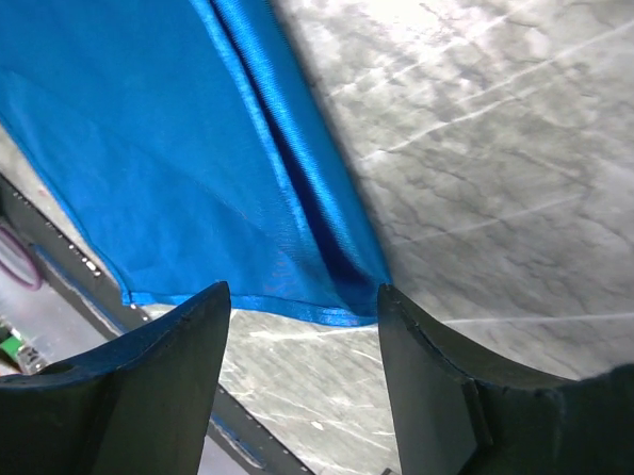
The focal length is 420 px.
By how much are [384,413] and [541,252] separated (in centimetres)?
14.0

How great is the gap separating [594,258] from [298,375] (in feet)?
0.60

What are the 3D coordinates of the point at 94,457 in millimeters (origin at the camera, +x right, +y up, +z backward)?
(-34, -33, -62)

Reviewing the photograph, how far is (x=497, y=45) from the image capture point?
0.10 metres

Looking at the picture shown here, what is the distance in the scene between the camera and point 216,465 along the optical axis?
0.48 meters

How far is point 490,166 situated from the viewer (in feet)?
0.40

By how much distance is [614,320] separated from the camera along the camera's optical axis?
0.420ft

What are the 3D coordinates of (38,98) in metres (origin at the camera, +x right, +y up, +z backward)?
(-0.159, 0.080, -0.238)

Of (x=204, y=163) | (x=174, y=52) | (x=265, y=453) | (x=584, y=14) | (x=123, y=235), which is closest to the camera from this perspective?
(x=584, y=14)

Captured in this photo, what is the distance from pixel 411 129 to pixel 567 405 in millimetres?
102

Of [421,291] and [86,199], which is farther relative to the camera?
[86,199]

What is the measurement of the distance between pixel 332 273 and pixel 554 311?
7.8cm

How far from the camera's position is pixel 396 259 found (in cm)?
16.2

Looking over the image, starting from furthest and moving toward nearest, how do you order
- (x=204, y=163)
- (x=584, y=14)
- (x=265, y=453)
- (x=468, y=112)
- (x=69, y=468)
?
(x=265, y=453) → (x=204, y=163) → (x=468, y=112) → (x=584, y=14) → (x=69, y=468)

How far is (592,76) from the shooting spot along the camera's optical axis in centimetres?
9.8

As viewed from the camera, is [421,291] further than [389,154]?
Yes

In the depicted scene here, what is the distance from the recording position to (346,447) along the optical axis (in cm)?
27.8

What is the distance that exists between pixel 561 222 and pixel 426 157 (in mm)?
43

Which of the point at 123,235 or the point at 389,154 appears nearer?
the point at 389,154

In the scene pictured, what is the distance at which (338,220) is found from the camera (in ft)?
0.49

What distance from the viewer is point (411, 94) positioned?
0.12m

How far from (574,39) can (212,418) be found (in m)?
0.39

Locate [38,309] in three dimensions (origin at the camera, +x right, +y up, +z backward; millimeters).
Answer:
(-356, -92, -530)
